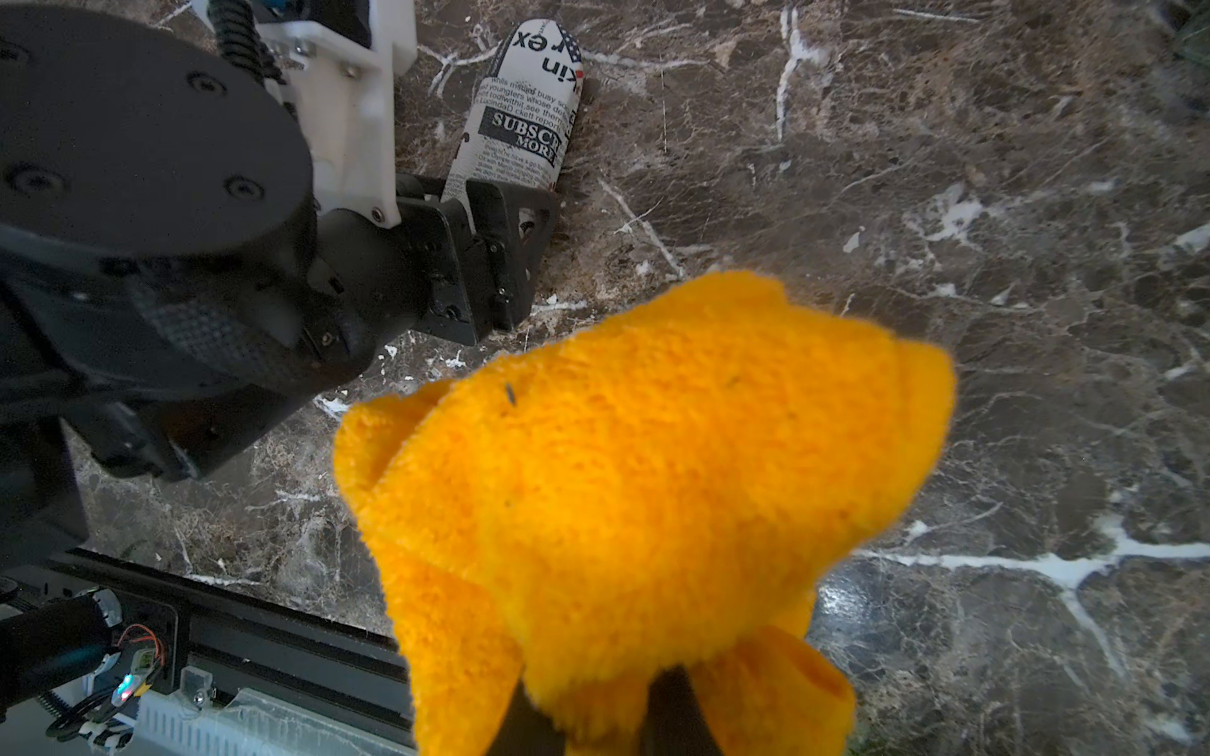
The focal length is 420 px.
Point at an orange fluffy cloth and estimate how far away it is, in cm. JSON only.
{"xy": [611, 502], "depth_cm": 6.3}
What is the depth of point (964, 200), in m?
0.21
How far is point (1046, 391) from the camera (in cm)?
19.9
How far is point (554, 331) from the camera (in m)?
0.28
